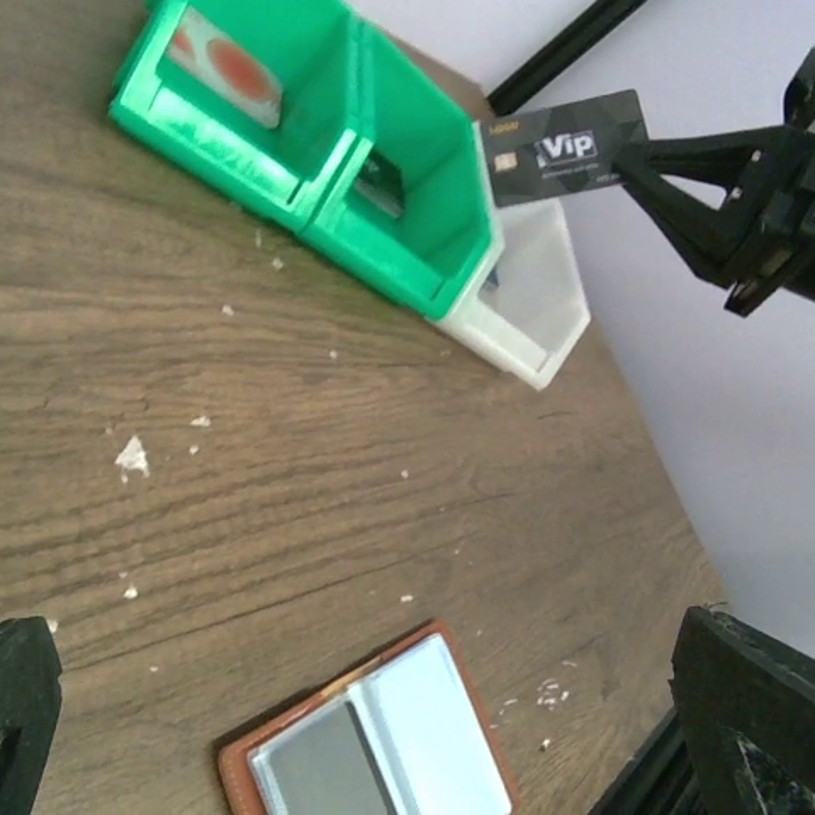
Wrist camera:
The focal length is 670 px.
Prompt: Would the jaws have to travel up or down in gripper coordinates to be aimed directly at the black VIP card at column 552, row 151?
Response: up

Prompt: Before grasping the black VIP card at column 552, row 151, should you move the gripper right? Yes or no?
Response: yes

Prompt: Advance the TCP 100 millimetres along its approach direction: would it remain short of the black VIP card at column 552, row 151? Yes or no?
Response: yes

